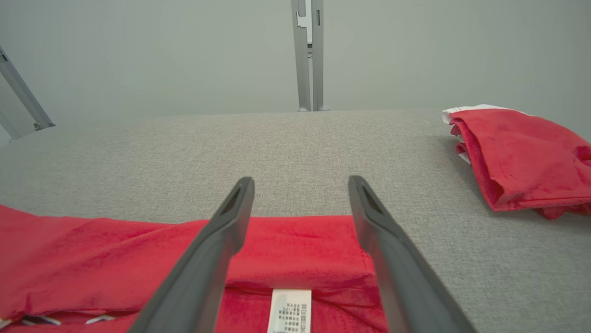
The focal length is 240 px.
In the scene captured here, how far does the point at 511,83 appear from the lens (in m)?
0.655

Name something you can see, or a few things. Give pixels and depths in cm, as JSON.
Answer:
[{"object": "label", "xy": [288, 314], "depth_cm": 14.8}]

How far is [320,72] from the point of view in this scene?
0.691 metres

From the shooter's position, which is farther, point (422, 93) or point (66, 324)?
point (422, 93)

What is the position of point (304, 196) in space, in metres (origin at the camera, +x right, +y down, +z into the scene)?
(0.009, 0.031, 0.251)

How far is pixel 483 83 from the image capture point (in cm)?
66.2

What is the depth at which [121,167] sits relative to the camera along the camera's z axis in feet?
1.047

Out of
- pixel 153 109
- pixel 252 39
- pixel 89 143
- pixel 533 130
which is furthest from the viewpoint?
pixel 153 109

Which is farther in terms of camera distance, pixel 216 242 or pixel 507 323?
pixel 507 323

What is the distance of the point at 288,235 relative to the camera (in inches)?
7.69

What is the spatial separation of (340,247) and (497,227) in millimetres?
148

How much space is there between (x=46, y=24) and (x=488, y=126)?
110.1cm

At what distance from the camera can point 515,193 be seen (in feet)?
0.651

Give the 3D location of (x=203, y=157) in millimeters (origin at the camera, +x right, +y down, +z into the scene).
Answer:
(-125, -13, 321)

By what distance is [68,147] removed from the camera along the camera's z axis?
0.391 metres

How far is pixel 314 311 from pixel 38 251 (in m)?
0.230

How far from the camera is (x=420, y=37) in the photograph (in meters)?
0.610

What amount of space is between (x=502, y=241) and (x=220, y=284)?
0.239m
